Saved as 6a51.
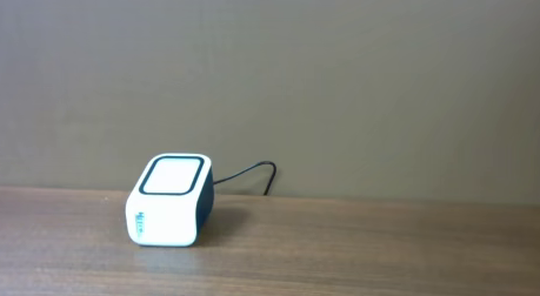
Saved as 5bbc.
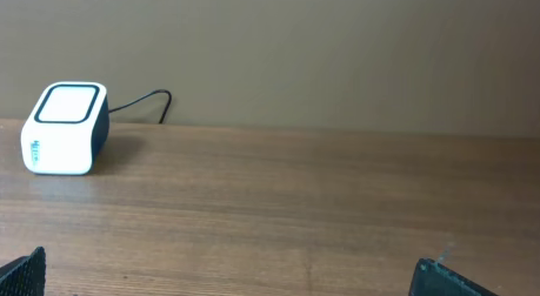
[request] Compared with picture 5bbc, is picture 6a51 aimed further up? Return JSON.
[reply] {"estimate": "yes"}
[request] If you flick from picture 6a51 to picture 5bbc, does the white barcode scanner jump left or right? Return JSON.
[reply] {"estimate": "left"}
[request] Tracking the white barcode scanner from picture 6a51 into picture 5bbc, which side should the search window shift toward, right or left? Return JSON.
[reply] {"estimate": "left"}
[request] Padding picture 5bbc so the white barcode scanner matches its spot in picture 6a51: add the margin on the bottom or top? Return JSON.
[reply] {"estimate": "top"}
